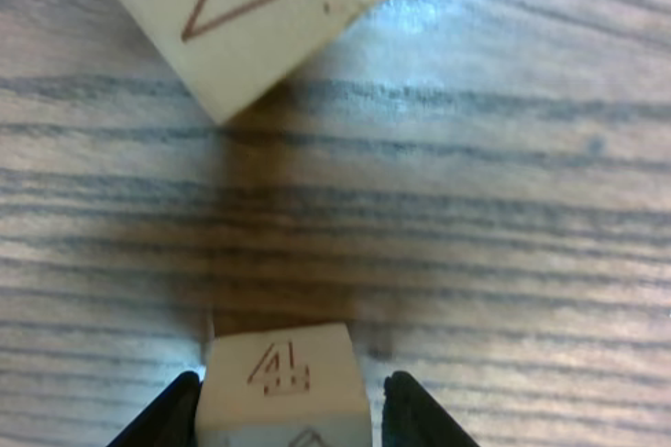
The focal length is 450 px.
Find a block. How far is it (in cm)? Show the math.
Pixel: (283, 416)
Edges: (198, 405), (367, 405)
Size in pixels = 367 − 198 = 169 px
True size ≈ 3.1 cm
Distance = focal length × true size / size in pixels = 450 × 3.1 / 169 = 8.3 cm
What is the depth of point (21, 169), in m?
0.09
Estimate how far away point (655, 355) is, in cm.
10.7
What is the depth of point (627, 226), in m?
0.10
